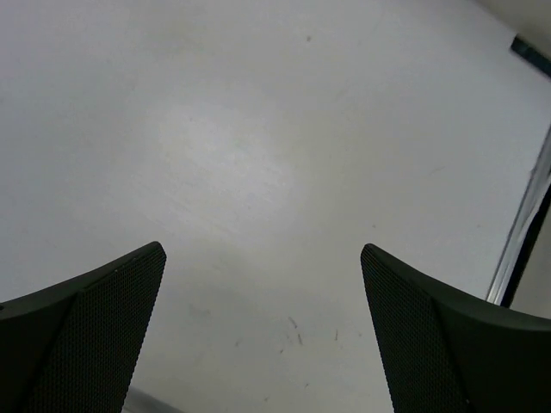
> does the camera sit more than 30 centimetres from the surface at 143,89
Yes.
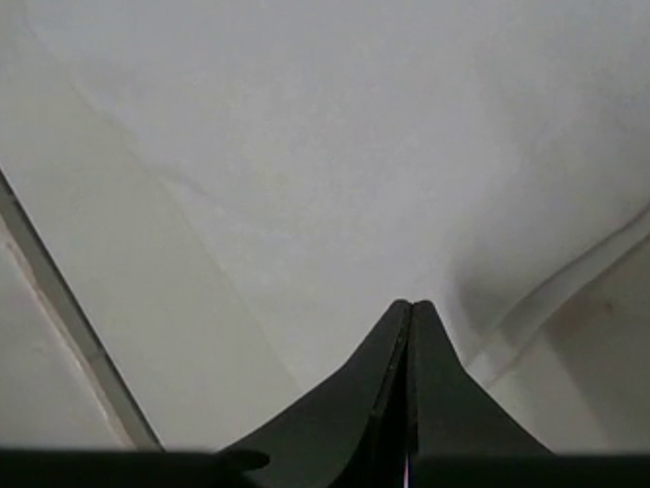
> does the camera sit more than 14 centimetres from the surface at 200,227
Yes.
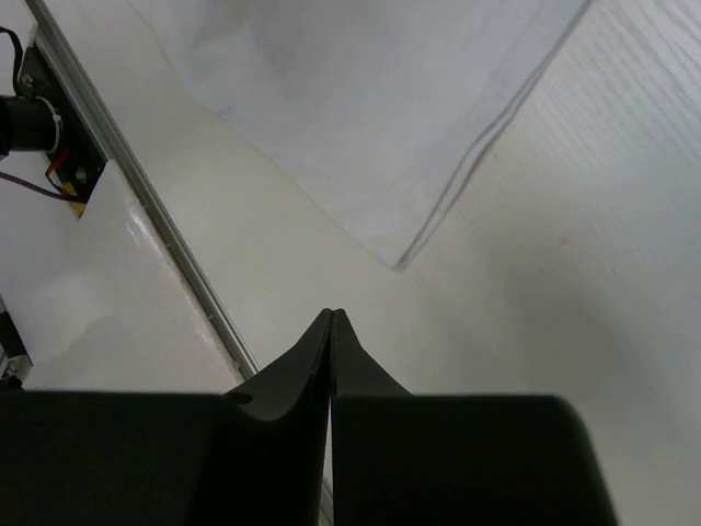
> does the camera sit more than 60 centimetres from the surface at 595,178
No.
